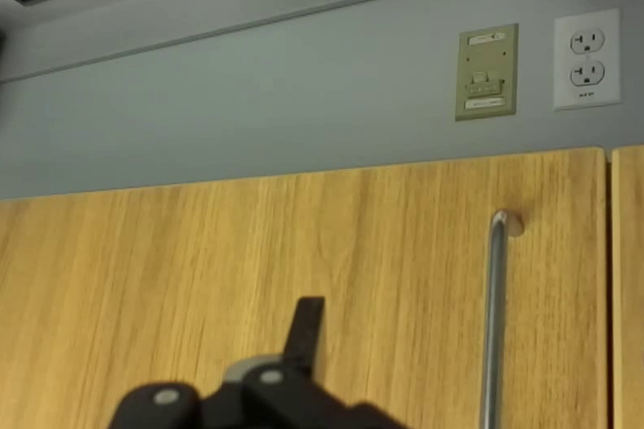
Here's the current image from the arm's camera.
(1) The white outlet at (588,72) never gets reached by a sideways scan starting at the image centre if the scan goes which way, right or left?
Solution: left
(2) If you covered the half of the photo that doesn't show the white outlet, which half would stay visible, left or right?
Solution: right
